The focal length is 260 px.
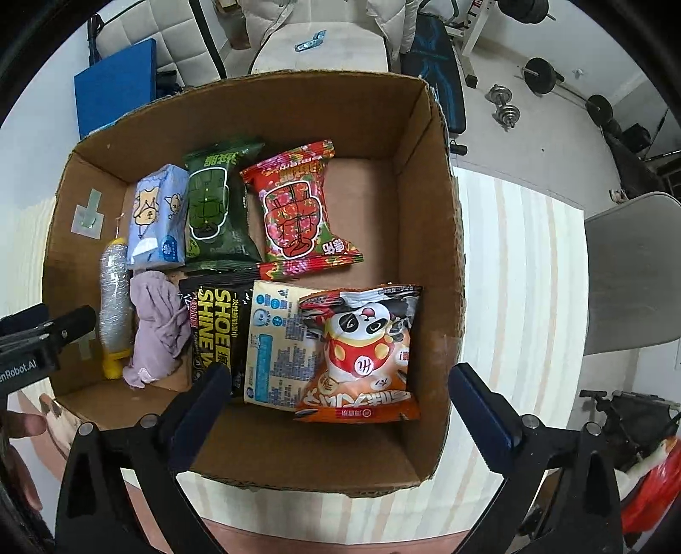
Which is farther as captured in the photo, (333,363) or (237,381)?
(237,381)

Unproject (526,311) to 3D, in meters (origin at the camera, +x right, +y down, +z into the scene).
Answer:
(0.200, 0.024, 0.226)

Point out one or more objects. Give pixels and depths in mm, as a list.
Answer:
- green pack [215,205]: 180 mm
- cardboard box [430,222]: 147 mm
- cream pack [279,345]: 170 mm
- blue tissue pack [155,217]: 186 mm
- yellow-edged silver scrubber [114,298]: 188 mm
- crumpled lilac cloth [155,328]: 180 mm

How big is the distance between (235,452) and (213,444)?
18mm

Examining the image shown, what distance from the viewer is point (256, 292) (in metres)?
0.177

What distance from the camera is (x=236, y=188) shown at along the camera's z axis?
0.190 meters

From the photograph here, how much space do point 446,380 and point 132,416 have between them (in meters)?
0.233

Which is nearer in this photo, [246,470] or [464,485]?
[246,470]

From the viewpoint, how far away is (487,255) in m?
0.229

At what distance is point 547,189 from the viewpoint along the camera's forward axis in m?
0.942

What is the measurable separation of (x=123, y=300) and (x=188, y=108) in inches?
7.14

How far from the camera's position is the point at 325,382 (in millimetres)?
147

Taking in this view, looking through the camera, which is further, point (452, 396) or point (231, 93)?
point (231, 93)

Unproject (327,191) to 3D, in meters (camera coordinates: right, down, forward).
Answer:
(-0.009, -0.085, 0.220)

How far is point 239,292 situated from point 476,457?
296 millimetres

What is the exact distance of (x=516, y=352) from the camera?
0.225 meters

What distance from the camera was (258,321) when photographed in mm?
173

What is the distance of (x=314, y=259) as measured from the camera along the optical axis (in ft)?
0.620
